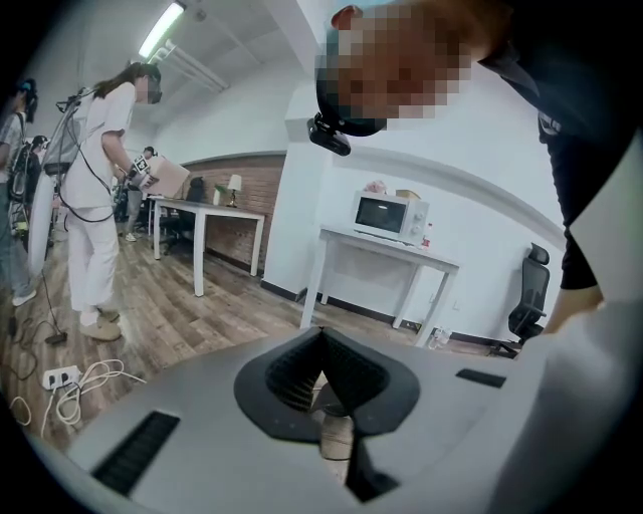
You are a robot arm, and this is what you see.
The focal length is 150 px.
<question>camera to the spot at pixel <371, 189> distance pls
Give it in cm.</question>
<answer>88.5 cm</answer>
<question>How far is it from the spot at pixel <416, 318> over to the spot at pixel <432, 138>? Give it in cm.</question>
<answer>164.7 cm</answer>
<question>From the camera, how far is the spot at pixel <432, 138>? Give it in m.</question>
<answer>0.905 m</answer>
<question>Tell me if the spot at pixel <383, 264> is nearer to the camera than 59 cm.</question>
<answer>No</answer>
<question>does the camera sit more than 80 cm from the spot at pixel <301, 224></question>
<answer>Yes</answer>
